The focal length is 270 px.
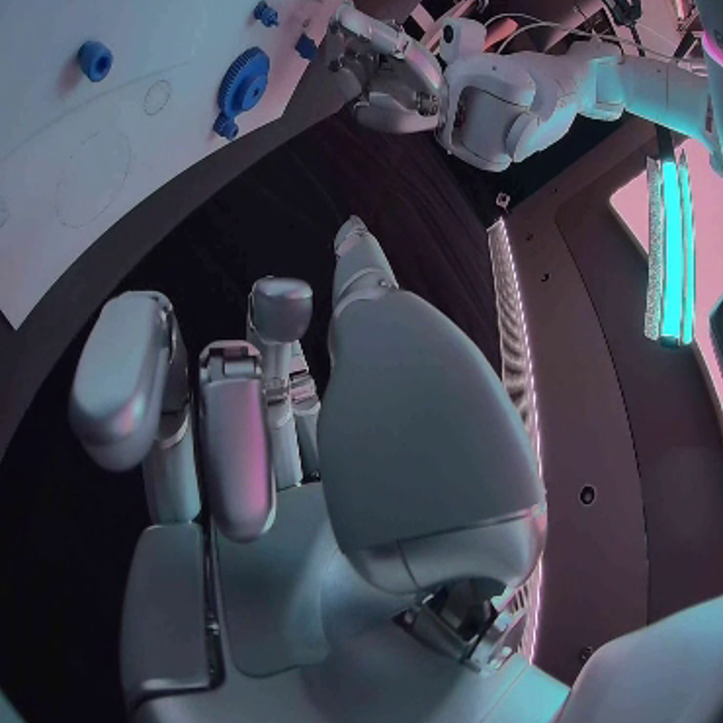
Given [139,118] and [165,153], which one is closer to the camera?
[139,118]

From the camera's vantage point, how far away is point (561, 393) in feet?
4.688

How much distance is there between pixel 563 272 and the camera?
1748 millimetres

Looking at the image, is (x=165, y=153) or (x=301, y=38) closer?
(x=165, y=153)

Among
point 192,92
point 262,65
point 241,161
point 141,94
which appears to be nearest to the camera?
point 141,94

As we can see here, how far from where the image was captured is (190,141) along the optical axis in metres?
0.180

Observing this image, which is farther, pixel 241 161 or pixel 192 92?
pixel 241 161

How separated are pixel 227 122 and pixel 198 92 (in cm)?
5.9

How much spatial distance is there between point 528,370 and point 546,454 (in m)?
0.514

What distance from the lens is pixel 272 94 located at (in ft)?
0.838

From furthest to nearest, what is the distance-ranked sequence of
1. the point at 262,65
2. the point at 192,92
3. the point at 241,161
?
the point at 241,161 > the point at 262,65 > the point at 192,92

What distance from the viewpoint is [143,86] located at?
0.296 feet

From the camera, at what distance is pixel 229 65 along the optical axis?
14.9cm

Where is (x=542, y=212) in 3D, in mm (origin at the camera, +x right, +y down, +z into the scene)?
(1871, -1161, 2150)

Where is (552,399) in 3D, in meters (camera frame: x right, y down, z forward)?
(1.233, 0.224, 1.462)

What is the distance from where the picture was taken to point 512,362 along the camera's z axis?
5.867 ft

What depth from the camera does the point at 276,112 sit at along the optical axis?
0.306m

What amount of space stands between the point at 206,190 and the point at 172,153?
0.154 meters

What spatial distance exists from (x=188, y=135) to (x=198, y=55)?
7.3 centimetres

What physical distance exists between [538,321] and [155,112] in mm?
2245

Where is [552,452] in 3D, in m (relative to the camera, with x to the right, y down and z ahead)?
(1.140, 0.459, 1.330)

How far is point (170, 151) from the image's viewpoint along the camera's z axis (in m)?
0.163

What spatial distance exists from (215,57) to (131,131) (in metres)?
0.082
